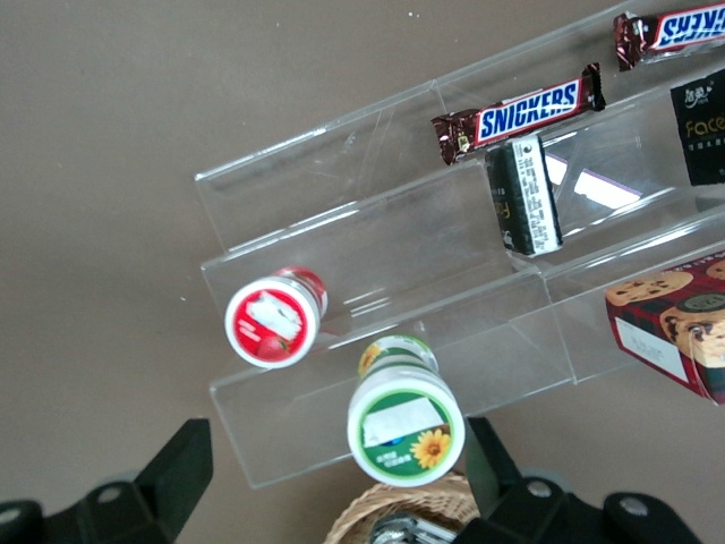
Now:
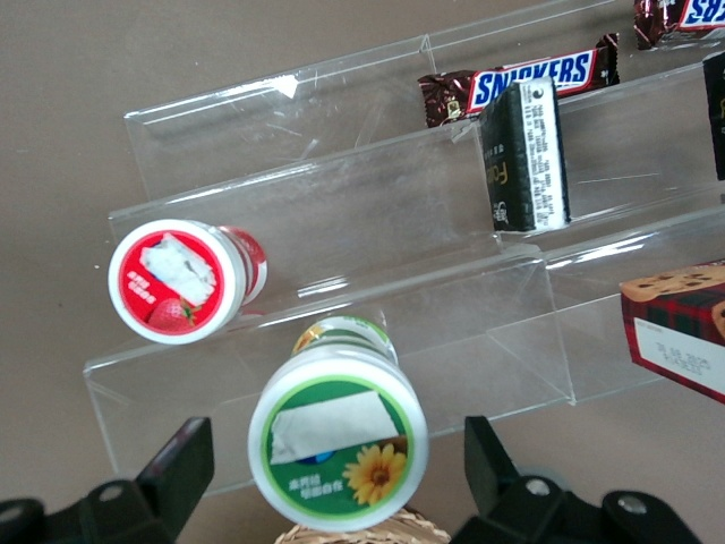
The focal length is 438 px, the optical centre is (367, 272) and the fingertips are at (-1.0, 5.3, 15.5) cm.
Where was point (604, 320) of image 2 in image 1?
[595, 317]
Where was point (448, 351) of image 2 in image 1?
[474, 353]
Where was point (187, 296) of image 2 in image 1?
[282, 334]
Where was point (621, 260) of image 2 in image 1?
[607, 266]
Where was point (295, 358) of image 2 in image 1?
[370, 377]
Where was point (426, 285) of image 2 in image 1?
[453, 305]
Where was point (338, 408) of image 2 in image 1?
[403, 410]
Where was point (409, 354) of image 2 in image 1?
[445, 357]
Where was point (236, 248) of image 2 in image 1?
[310, 293]
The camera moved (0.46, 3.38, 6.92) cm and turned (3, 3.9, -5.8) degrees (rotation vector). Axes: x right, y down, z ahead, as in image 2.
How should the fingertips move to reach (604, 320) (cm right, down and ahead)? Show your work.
Same point in image 1: (595, 317)
Lens distortion: small
Corrected for the turn = (595, 317) rotated by (-3, -3.9, 5.8) degrees = (553, 359)
Shift in x = 553 - 604 = -51 px
Pixels from centre = 553 - 367 = 186 px
Depth = (focal length * move right - pixels from centre * move ahead) / shift = (438 * 0.46 - 186 * 6.92) / (-51) = (201.48 - 1287.12) / (-51) = -1085.64 / (-51) = 21.3 cm
Right of the camera = (x - centre x) * depth / focal length = (604 - 367) * 21.3 / 438 = 11.5 cm
Down from the camera = (y - centre y) * depth / focal length = (320 - 272) * 21.3 / 438 = 2.3 cm
From the fingertips = (right, down, depth) - fingertips = (11.5, 2.3, 21.3) - (-1.0, 5.3, 15.5) = (12.5, -3.0, 5.8) cm
Would closing now pinch that exact spot? no
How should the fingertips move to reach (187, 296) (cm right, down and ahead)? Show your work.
Same point in image 1: (282, 334)
Lens distortion: small
Corrected for the turn = (282, 334) rotated by (-3, -3.9, 5.8) degrees = (243, 348)
Shift in x = 243 - 187 = 56 px
Pixels from centre = 243 - 367 = -124 px
Depth = (focal length * move right - pixels from centre * move ahead) / shift = (438 * 0.46 - (-124) * 6.92) / 56 = (201.48 - (-858.08)) / 56 = 1059.56 / 56 = 18.9 cm
Right of the camera = (x - centre x) * depth / focal length = (187 - 367) * 18.9 / 438 = -7.8 cm
Down from the camera = (y - centre y) * depth / focal length = (296 - 272) * 18.9 / 438 = 1.0 cm
From the fingertips = (right, down, depth) - fingertips = (-7.8, 1.0, 18.9) - (-1.0, 5.3, 15.5) = (-6.8, -4.3, 3.4) cm
Would closing now pinch that exact spot? no
